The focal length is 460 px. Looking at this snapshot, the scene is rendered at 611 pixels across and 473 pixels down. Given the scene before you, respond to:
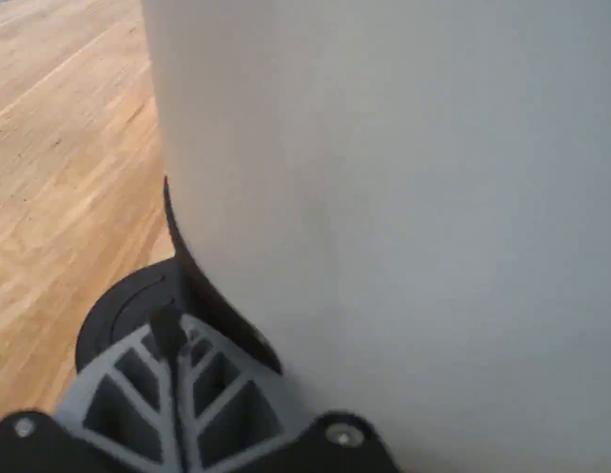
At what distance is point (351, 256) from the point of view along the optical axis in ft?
0.239

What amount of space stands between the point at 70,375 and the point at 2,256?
7.5 cm

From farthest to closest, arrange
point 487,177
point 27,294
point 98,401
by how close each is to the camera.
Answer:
1. point 27,294
2. point 98,401
3. point 487,177

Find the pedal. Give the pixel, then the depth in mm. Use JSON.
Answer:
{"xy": [129, 311], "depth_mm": 137}

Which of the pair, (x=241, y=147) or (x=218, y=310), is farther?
(x=218, y=310)

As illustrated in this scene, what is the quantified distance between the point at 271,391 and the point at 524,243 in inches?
1.97

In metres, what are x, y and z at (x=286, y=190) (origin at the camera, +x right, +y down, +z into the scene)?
(-0.002, -0.007, 0.073)

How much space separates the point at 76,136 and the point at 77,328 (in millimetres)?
154

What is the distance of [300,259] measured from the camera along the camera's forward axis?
0.078 metres

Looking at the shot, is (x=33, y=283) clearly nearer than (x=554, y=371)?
No

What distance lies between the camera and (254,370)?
9.0 cm

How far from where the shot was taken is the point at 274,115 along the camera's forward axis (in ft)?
0.221

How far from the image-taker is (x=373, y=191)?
0.216 feet

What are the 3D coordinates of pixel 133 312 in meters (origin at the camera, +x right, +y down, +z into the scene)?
(-0.052, 0.024, 0.137)

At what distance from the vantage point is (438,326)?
7.2cm

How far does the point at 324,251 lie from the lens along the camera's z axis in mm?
75

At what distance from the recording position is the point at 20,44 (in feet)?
1.391
